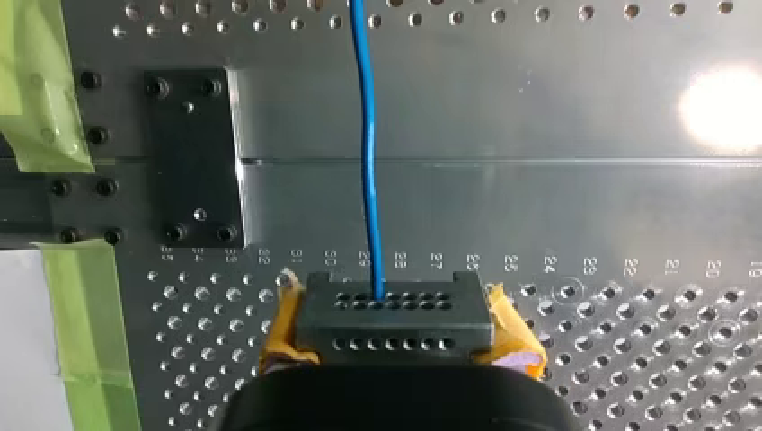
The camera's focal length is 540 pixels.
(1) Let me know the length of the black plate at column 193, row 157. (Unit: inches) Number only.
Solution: 3.8
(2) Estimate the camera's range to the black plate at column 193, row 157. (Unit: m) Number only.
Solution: 0.300
